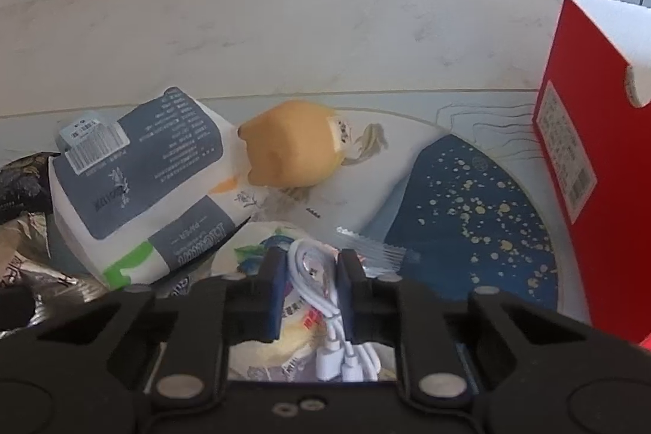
Q1. Does nudging the tissue pack toward the right edge of the picture mean closing in on the orange toy sideways?
A1. Yes.

Q2. If a box is put right beside the tissue pack on its left-hand side in the picture, is it horizontally closer to the orange toy than the tissue pack is?
A2. No.

Q3. Which side should I shove the open red box located at (617, 164) from, right or left, so it slides out of the frame across the more distant side edge?
A3. Right.

